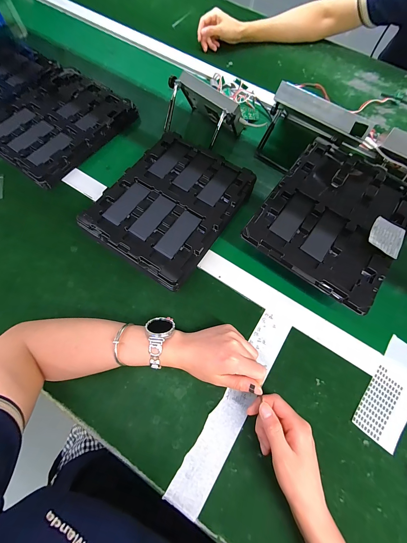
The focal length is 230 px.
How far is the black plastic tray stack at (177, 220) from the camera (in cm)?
45.2
